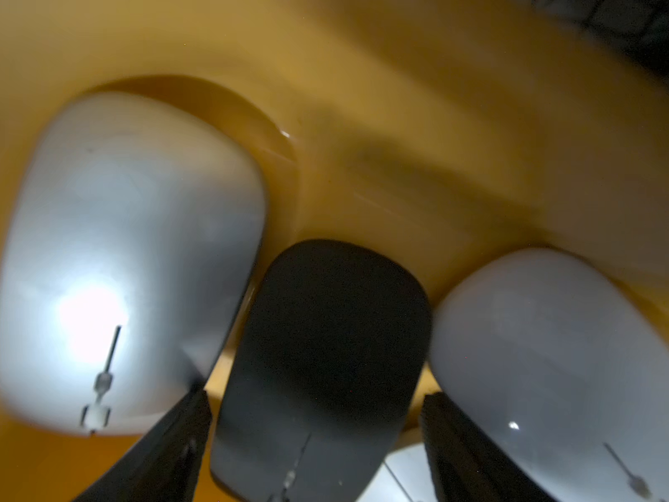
How far does the point at (448, 254) lie from the point of view of this shot?
[A] 5 centimeters
[B] 9 centimeters
[C] 34 centimeters
[D] 18 centimeters

B

What's the range from the camera to the point at (46, 257)?
[A] 13 centimeters
[B] 3 centimeters
[C] 6 centimeters
[D] 1 centimeter

C

What is the depth value of the point at (180, 334)?
[A] 15 centimeters
[B] 2 centimeters
[C] 8 centimeters
[D] 4 centimeters

C

Looking at this photo, what's the depth of the point at (75, 136)?
[A] 11 centimeters
[B] 20 centimeters
[C] 6 centimeters

C

Measure how far the point at (180, 334) and the point at (46, 257) are from each other.
[A] 1 centimeter
[B] 2 centimeters
[C] 7 centimeters
[D] 4 centimeters

D

